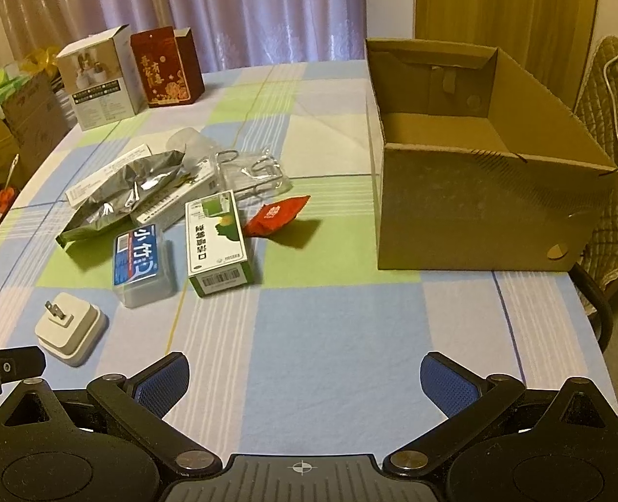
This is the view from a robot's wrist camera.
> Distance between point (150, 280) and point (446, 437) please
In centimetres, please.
~30.6 cm
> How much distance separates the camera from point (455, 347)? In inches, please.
~10.7 in
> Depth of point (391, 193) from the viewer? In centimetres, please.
~27.1 cm
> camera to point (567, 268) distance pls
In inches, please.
~12.0 in
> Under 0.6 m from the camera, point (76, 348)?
Yes
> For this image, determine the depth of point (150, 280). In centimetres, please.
~31.4 cm
